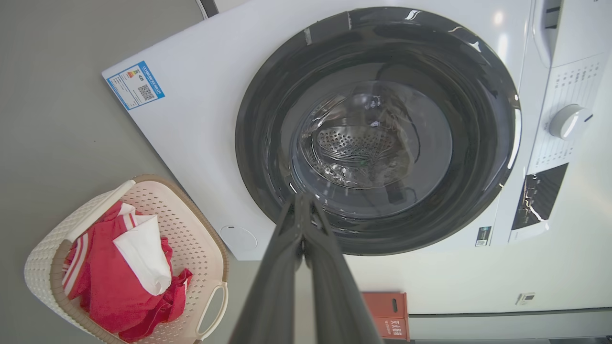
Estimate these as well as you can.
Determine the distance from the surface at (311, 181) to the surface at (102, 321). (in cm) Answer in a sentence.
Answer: The surface at (311, 181) and the surface at (102, 321) are 40.3 cm apart.
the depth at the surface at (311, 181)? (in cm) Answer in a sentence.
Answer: The z-distance from the camera to the surface at (311, 181) is 48.4 cm.
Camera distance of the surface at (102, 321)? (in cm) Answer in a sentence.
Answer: The estimated depth of the surface at (102, 321) from the camera is 32.2 cm.
